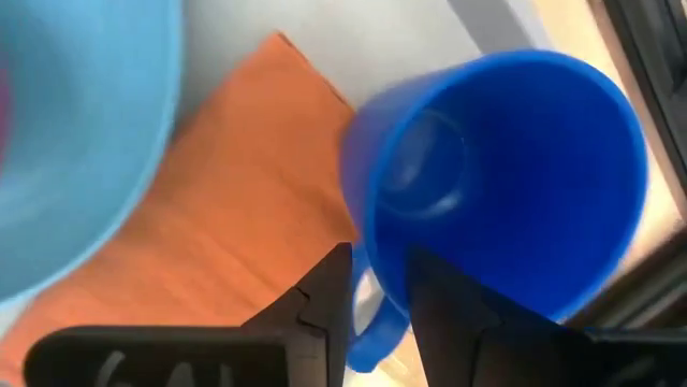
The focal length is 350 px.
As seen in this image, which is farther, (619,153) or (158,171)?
(158,171)

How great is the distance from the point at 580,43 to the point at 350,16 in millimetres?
136

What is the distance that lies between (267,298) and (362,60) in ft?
0.46

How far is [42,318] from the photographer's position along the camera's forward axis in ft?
0.60

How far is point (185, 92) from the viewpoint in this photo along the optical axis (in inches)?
6.66

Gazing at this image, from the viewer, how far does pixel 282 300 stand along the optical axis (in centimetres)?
6.8

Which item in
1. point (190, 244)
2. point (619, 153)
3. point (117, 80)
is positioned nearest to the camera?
point (619, 153)

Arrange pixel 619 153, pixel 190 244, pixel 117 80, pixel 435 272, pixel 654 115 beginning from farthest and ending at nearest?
pixel 654 115 > pixel 190 244 > pixel 117 80 > pixel 619 153 > pixel 435 272

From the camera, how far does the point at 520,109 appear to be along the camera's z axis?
0.13 meters

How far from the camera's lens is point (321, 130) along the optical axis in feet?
0.59

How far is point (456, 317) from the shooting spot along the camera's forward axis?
6.7 centimetres

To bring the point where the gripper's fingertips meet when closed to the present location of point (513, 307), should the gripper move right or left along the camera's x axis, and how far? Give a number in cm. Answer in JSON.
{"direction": "right", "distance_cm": 2.1}

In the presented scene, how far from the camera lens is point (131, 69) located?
0.488 ft

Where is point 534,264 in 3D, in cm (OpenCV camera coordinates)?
(7.2, 2.6, 13.1)

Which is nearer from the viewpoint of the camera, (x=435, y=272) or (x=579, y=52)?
(x=435, y=272)

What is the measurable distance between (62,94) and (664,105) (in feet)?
1.06

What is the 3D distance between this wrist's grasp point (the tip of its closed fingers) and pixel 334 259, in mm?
23

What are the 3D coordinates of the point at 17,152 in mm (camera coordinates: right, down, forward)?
(-146, -19, 154)

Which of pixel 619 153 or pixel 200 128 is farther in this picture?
pixel 200 128

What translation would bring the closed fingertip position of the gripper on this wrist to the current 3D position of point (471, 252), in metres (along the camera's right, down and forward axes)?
(0.046, 0.006, 0.044)

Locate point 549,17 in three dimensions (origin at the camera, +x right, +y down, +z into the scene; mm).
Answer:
(114, -98, 191)

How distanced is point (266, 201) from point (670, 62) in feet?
0.78

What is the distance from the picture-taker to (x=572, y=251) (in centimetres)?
12.1

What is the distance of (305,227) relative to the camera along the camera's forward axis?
0.19 m

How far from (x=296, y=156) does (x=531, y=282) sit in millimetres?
120

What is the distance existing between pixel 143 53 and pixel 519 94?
0.490 ft

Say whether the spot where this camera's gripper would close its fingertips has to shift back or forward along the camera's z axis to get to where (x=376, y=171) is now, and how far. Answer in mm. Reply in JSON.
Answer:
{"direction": "back", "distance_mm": 19}
